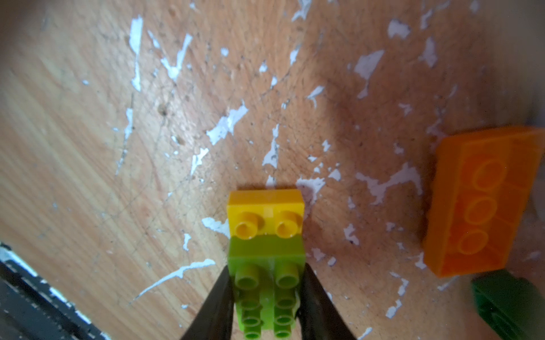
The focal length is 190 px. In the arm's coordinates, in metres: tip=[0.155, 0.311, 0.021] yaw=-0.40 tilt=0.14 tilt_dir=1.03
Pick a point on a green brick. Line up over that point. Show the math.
Green brick: at (265, 260)
Where the gripper would land: (268, 274)
Gap right in the picture ≈ -0.001 m
Gap up in the picture ≈ 0.020 m
Picture right, in the arm's axes = (cos(yaw), sin(yaw)) = (cos(-0.40), sin(-0.40)) = (0.921, -0.389)
Picture up, in the arm's axes = (-sin(yaw), cos(yaw)) = (0.389, 0.921)
Move = gap right * picture right + gap up * picture up = -0.001 * (0.921, -0.389) + 0.020 * (0.389, 0.921) = (0.007, 0.019) m
New position = tip + move = (0.155, 0.311) + (0.007, 0.019) = (0.162, 0.330) m
Length of the move = sqrt(0.007^2 + 0.019^2) = 0.02025 m
Already lined up (within 0.02 m)? 0.02025 >= 0.02, so no
